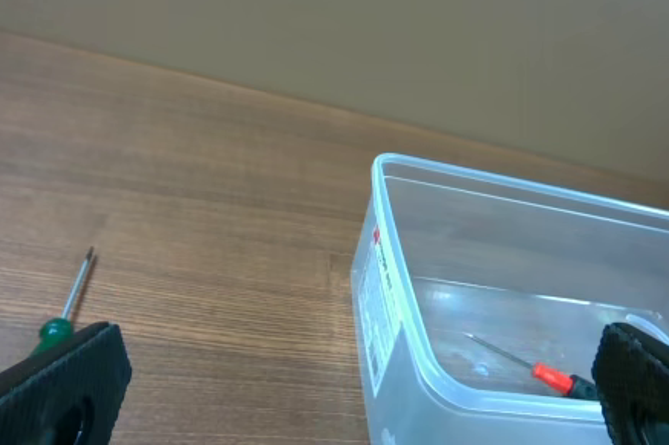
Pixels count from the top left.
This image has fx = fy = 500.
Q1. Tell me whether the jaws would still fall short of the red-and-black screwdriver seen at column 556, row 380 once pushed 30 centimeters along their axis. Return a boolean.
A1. false

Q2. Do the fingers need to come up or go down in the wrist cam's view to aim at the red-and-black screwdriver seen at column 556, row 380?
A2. down

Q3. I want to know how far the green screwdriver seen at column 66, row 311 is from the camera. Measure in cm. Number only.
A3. 27.4

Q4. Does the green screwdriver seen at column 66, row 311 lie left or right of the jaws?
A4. left

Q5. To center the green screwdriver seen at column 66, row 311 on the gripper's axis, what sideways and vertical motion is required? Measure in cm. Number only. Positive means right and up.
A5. (-16.6, -11.8)

